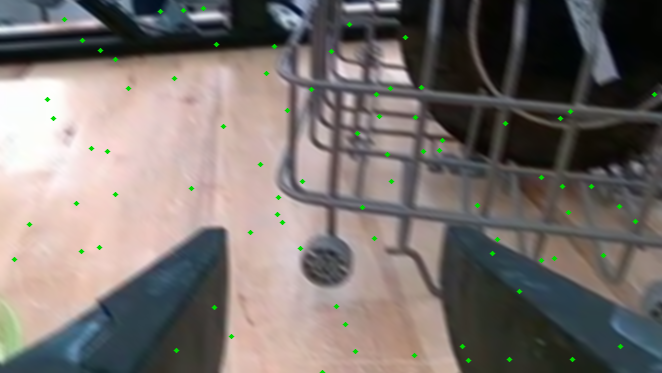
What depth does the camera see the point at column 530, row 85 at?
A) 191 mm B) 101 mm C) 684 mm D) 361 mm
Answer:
D)
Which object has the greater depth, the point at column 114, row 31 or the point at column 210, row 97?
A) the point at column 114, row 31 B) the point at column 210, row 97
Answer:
A)
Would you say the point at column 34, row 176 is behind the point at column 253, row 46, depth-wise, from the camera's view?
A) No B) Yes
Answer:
A)
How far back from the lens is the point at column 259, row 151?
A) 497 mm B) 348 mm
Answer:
A)
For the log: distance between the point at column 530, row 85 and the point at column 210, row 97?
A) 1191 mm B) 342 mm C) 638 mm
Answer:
B)
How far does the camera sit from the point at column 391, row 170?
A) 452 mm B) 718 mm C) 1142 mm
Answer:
A)
